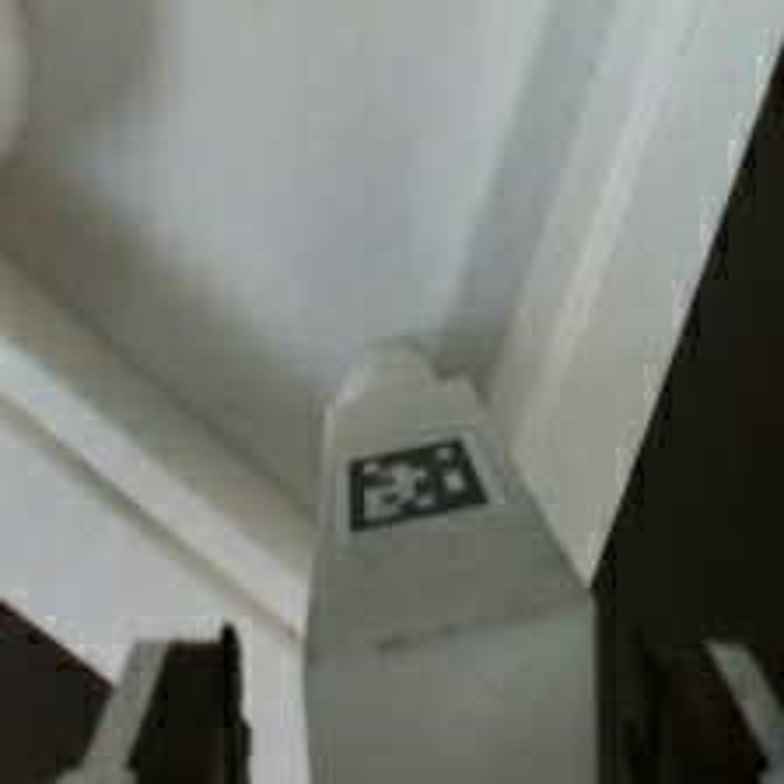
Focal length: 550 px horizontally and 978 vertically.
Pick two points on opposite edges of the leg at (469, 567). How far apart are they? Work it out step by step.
True size ≈ 3.3 cm
Edges: (316, 567), (572, 567)
Size in the image = 572 - 316 = 256 px
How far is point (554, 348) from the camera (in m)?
0.125
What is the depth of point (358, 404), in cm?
12.4
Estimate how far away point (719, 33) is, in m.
0.122
